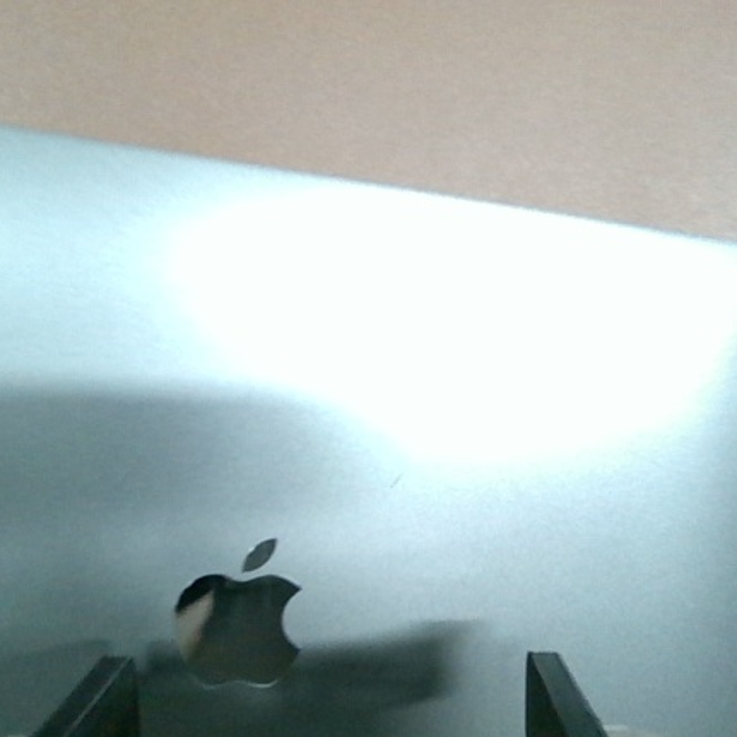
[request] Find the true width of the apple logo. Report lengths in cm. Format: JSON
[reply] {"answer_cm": 2.7}
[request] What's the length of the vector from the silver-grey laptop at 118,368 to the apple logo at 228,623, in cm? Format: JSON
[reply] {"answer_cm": 6.8}
